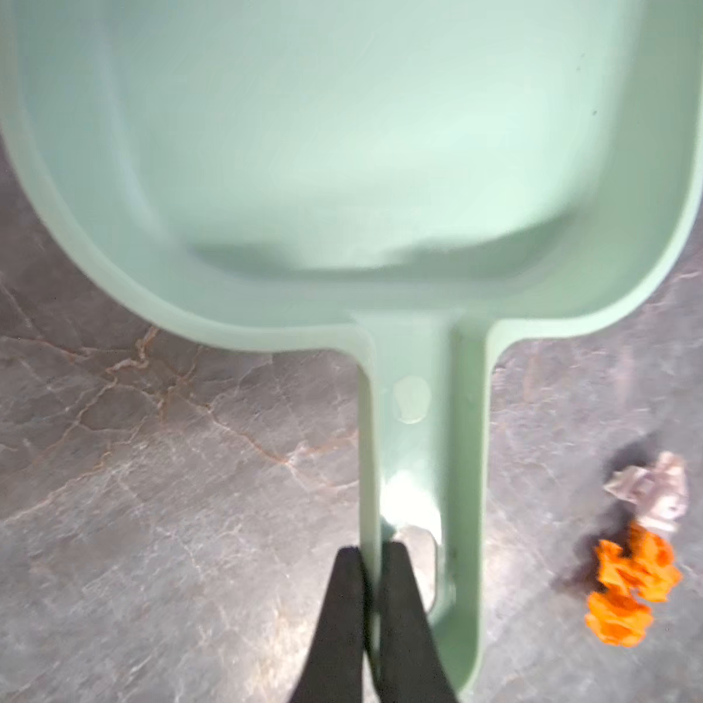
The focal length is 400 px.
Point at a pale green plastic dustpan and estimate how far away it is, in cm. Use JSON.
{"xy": [404, 184], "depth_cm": 11.1}
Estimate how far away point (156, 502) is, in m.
0.148
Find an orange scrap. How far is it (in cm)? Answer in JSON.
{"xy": [619, 618], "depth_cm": 17.0}
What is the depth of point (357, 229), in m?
0.110
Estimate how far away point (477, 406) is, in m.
0.085
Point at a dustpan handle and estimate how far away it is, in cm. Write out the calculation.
Location: (423, 369)
Edges: (360, 503), (482, 506)
Size in the image = √((482 − 360)² + (506 − 503)²) = 122 px
Real size ≈ 2.7 cm
Depth = focal length × real size / size in the image = 400 × 2.7 / 122 = 8.9 cm
